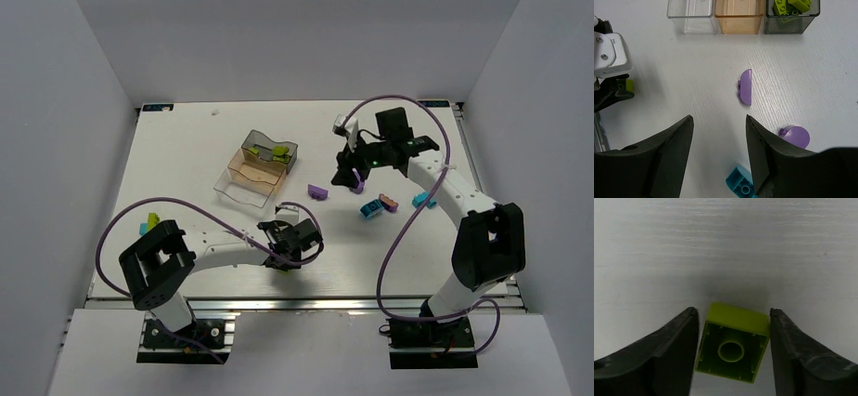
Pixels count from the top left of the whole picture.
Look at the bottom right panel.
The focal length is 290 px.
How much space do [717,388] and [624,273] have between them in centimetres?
9.0

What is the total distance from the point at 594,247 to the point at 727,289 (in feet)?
0.23

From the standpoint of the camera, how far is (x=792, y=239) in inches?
5.51

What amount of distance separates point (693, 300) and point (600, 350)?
68mm

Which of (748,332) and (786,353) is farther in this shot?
(748,332)

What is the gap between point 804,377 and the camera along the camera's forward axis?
6.7cm

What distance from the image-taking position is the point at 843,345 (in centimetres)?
16.4

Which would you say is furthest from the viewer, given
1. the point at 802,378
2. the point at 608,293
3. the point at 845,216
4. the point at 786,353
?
the point at 608,293

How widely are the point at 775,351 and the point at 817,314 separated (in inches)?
1.77

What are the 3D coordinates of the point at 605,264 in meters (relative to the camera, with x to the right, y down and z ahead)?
(-0.063, -0.017, 0.154)

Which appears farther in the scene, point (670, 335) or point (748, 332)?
point (748, 332)

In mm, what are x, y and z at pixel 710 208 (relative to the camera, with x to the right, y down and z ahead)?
(-7, -43, 137)

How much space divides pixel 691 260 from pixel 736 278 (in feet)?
0.08

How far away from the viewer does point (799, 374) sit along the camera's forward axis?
7.4cm

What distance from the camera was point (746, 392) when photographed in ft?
0.61

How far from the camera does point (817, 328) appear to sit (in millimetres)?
161

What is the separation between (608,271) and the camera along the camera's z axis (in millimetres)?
155

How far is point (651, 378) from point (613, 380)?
0.02 meters

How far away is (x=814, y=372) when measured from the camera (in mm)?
66

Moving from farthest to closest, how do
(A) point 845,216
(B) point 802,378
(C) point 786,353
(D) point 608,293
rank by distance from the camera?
(D) point 608,293 > (A) point 845,216 > (C) point 786,353 > (B) point 802,378

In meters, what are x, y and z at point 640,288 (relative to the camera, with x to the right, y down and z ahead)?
(-0.045, -0.005, 0.158)

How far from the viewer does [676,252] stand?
0.15 m

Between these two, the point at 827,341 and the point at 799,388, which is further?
the point at 827,341
